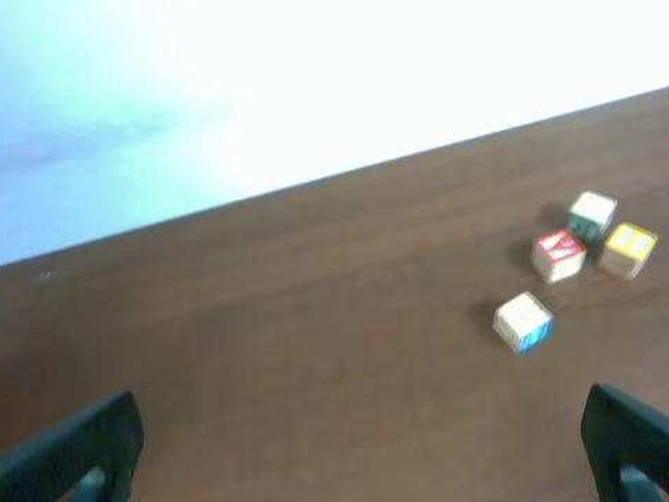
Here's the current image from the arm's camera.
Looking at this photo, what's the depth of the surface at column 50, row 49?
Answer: 410 mm
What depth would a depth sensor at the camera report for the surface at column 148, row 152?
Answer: 498 mm
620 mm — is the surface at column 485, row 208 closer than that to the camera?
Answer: Yes
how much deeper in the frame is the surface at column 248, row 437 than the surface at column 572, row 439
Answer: 61 mm
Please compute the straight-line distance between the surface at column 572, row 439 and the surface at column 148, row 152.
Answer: 480 mm
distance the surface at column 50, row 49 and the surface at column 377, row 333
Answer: 380 mm
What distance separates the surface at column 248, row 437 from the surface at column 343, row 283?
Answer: 162 mm
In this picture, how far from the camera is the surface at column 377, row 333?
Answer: 408 mm
